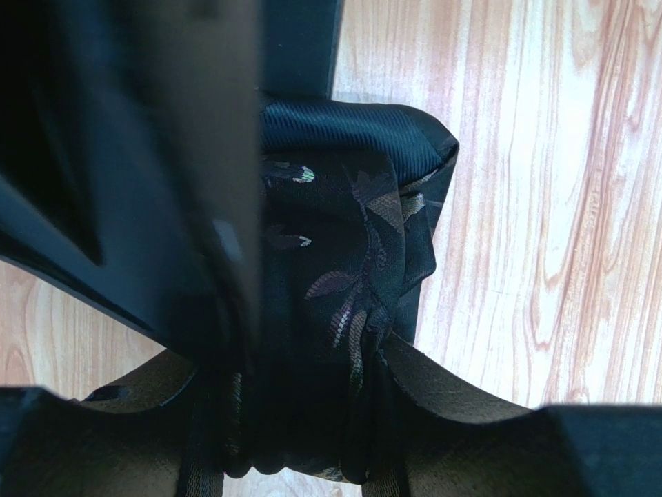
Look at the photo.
From the viewpoint of this photo, the surface at (498, 141) is 160 mm away.
A string stretched from the wooden table located at (576, 259) to the surface at (277, 152) would measure 117 mm.
From the viewpoint of this photo, the surface at (28, 37) is 42 mm away.
